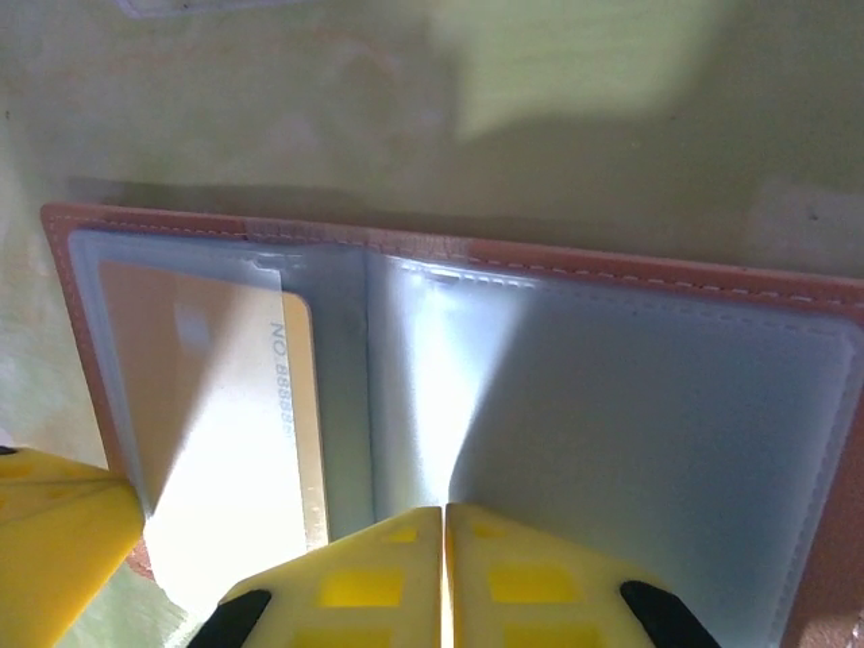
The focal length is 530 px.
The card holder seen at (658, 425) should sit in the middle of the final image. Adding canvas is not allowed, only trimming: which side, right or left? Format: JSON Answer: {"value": "left"}
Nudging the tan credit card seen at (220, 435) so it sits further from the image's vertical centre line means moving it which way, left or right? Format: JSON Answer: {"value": "left"}
